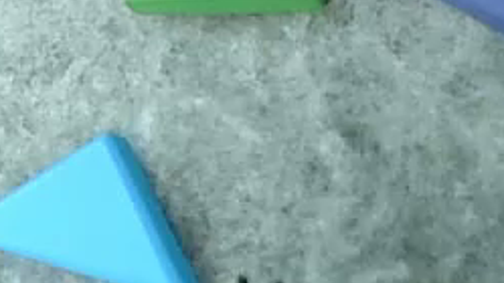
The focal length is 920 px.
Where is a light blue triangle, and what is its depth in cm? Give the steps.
Position in the image: (84, 219)
Endpoints: (74, 272), (115, 134)
Size in the image = √((115 − 74)² + (272 − 134)²) = 144 px
Real size ≈ 2.6 cm
Distance from the camera = focal length × real size ÷ size in the image = 920 × 2.6 ÷ 144 = 16.6 cm
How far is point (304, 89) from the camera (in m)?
0.172
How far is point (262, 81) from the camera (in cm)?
17.1
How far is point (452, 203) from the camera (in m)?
0.161
